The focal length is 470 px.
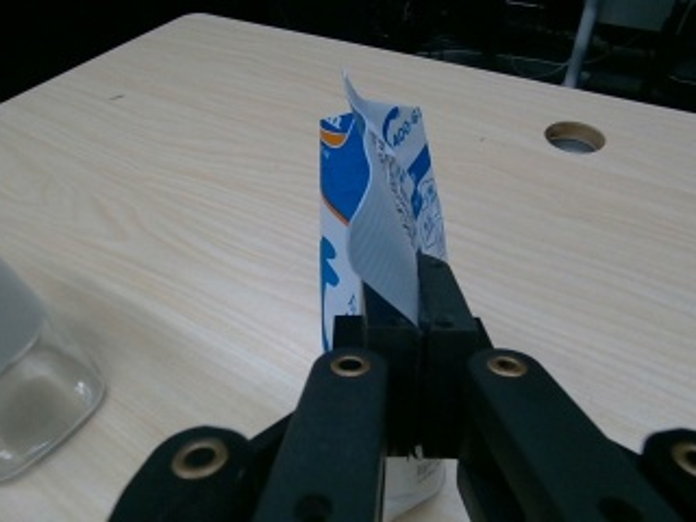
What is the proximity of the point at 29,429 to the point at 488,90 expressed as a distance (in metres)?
0.450

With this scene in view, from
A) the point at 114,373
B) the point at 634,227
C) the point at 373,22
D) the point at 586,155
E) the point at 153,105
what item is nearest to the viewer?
the point at 114,373

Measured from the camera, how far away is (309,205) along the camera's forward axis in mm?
363

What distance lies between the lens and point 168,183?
1.291ft

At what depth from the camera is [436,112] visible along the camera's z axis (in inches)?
17.32

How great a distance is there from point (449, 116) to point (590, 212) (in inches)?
6.37

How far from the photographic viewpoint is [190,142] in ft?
1.423

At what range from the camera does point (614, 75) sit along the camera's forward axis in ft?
5.282

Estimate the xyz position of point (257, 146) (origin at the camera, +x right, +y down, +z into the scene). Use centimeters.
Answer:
(-7.9, -10.1, 42.1)

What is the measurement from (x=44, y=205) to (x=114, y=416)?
8.60 inches

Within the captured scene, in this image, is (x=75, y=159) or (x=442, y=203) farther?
(x=75, y=159)

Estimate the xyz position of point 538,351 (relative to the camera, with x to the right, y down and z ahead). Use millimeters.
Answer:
(107, 51, 263)

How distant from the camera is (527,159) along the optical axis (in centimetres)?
38.3

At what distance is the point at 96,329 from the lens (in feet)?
0.974

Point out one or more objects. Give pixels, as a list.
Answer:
- pouch (379, 218)

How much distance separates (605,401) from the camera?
240 millimetres

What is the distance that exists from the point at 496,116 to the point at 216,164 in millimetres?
255

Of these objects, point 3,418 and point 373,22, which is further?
point 373,22
